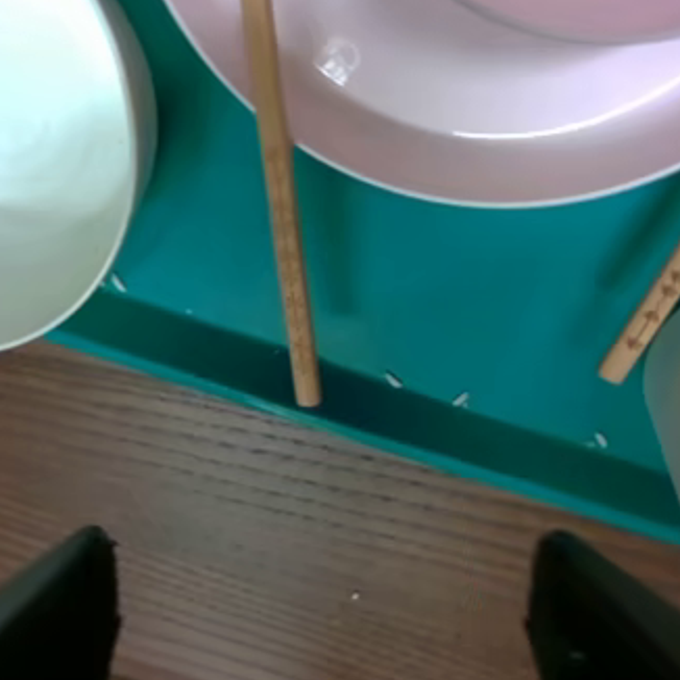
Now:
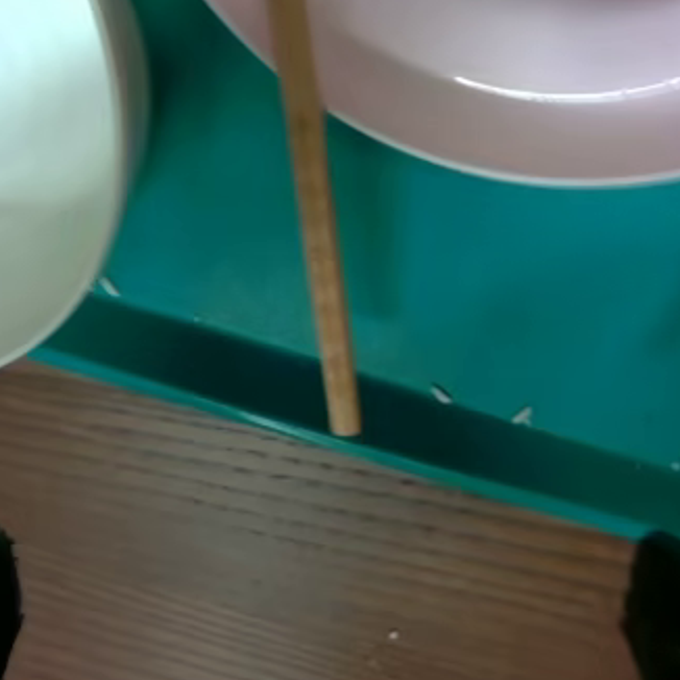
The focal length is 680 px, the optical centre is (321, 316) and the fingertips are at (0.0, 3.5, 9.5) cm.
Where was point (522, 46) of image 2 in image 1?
[453, 96]
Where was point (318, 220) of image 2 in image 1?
[286, 229]
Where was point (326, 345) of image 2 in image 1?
[292, 330]
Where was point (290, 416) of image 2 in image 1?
[268, 394]
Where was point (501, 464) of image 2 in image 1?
[442, 438]
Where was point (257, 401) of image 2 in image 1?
[241, 382]
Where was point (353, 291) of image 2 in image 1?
[317, 289]
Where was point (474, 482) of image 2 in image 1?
[418, 453]
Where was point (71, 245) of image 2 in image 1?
[89, 247]
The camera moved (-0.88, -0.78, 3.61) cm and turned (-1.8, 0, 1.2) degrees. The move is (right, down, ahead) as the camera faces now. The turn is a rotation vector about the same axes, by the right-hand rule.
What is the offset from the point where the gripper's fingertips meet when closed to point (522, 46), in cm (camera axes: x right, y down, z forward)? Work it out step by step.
Match in image 1: (453, 96)
Lens distortion: small
With the camera's turn undone = (453, 96) rotated by (1.8, 0, -1.2) degrees = (450, 69)
Parallax in x = 450 − 522 = -72 px
Pixels from centre = 450 − 321 = 129 px
Depth = (focal length × move right − pixels from centre × move ahead) / parallax = (680 × (-0.88) − 129 × 3.61) / (-72) = (-598.4 − 465.69) / (-72) = -1064.09 / (-72) = 14.8 cm
Right of the camera = (x − centre x) × depth / focal length = (522 − 321) × 14.8 / 680 = 4.4 cm
Down from the camera = (y − centre y) × depth / focal length = (46 − 316) × 14.8 / 680 = -5.9 cm
From the fingertips = (right, down, depth) − fingertips = (4.4, -5.9, 14.8) − (0.0, 3.5, 9.5) = (4.4, -9.4, 5.3) cm
Would closing now pinch that exact spot? no
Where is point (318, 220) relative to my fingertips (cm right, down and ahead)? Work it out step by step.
Match in image 1: (286, 229)
Lens distortion: small
With the camera's turn undone = (286, 229) rotated by (1.8, 0, -1.2) degrees = (284, 208)
Parallax in x = 284 − 318 = -34 px
Pixels from centre = 284 − 321 = -37 px
Depth = (focal length × move right − pixels from centre × move ahead) / parallax = (680 × (-0.88) − (-37) × 3.61) / (-34) = (-598.4 − (-133.57)) / (-34) = -464.83 / (-34) = 13.7 cm
Right of the camera = (x − centre x) × depth / focal length = (318 − 321) × 13.7 / 680 = -0.1 cm
Down from the camera = (y − centre y) × depth / focal length = (220 − 316) × 13.7 / 680 = -1.9 cm
From the fingertips = (right, down, depth) − fingertips = (-0.1, -1.9, 13.7) − (0.0, 3.5, 9.5) = (-0.1, -5.4, 4.2) cm
Would closing now pinch that exact spot? no
